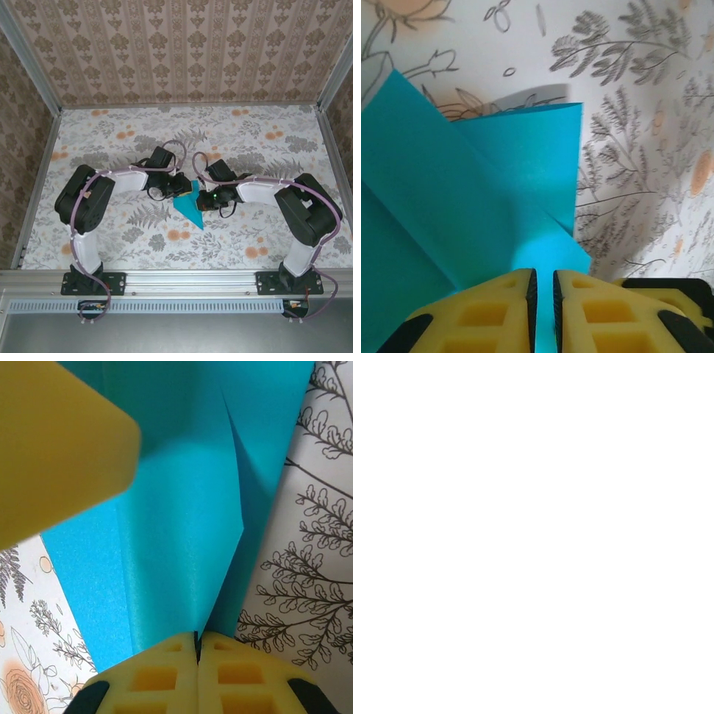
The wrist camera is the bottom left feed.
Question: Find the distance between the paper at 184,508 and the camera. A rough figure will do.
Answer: 9 cm

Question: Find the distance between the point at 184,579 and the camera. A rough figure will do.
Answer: 9 cm

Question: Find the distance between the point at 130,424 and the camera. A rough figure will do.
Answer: 6 cm

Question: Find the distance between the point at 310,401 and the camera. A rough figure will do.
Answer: 7 cm

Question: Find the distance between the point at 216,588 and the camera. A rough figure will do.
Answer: 9 cm

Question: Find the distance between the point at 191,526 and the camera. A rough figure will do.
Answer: 9 cm

